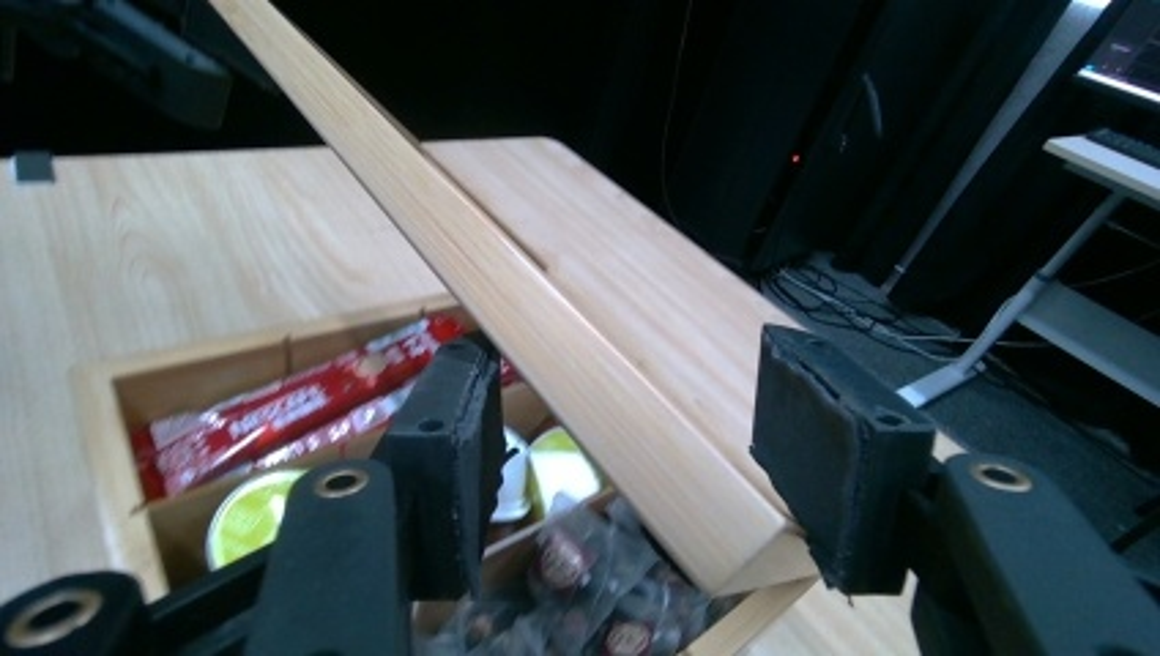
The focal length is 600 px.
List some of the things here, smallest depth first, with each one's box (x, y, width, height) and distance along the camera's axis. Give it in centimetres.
wooden compartment box: [74, 303, 739, 350]; 20.6 cm
green round container: [205, 470, 99, 101]; 20.8 cm
red snack packet: [131, 314, 334, 186]; 24.5 cm
red snack packet: [252, 385, 161, 85]; 27.2 cm
white desk: [897, 137, 263, 270]; 157.0 cm

